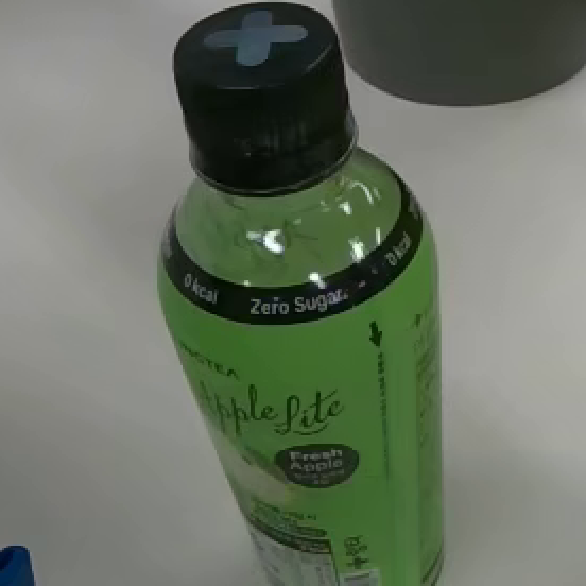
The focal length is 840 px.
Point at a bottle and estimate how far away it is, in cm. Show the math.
Pixel: (306, 357)
Opposite edges: (167, 321), (438, 318)
Span in pixels = sqrt((438 - 167)**2 + (321 - 318)**2) = 271 px
Actual span ~ 5.9 cm
Depth = focal length * actual span / span in pixels = 840 * 5.9 / 271 = 18.3 cm
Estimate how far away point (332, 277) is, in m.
0.161
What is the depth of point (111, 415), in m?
0.353
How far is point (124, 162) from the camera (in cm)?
46.8
